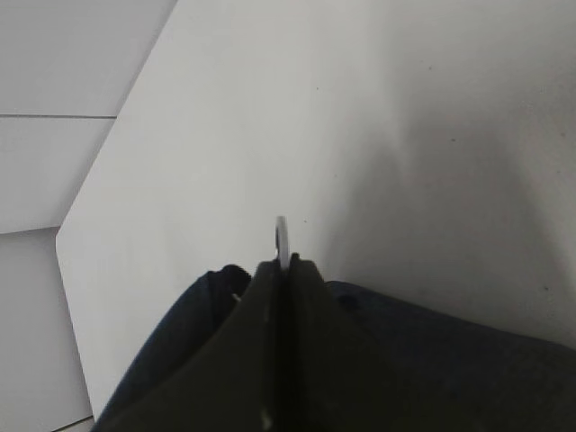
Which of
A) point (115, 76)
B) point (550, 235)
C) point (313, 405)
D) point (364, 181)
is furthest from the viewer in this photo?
point (115, 76)

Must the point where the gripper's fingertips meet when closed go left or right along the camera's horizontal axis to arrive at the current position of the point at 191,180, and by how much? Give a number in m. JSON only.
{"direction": "left", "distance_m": 0.074}

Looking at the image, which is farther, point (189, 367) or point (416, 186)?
point (416, 186)

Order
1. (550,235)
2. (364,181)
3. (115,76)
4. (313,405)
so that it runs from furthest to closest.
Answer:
(115,76) → (364,181) → (550,235) → (313,405)

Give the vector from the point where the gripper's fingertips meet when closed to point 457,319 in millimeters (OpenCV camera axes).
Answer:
(67, 22, 54)

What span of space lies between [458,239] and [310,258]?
0.09m

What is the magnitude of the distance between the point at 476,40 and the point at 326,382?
0.453 feet

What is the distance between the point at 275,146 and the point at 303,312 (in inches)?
6.74

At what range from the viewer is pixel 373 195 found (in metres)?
0.20

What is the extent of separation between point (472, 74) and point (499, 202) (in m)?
0.05

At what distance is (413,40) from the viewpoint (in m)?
0.18

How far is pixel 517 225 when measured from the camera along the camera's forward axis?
154mm

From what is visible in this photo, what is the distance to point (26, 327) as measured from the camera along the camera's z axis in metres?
0.74

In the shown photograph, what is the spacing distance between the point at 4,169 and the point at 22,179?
0.109 feet

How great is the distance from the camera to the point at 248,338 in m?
0.08

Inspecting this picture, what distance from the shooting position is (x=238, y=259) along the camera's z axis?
0.978 ft

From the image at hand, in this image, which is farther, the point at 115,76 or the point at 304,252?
the point at 115,76

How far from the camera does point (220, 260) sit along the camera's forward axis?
31.8cm

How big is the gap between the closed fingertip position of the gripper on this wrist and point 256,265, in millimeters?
166

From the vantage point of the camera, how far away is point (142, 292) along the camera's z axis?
44.6 centimetres

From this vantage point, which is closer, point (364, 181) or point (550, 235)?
point (550, 235)

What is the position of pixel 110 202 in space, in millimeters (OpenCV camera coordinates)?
(-199, 3, 492)

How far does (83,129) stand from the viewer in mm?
470

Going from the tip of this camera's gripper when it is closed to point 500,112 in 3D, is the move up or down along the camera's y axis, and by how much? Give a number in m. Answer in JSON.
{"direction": "up", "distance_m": 0.056}

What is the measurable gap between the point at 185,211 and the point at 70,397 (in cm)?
57.5

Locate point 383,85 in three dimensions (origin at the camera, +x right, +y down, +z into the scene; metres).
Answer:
(0.040, -0.049, 0.190)

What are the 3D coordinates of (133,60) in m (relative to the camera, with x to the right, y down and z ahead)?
(-0.139, -0.123, 0.394)
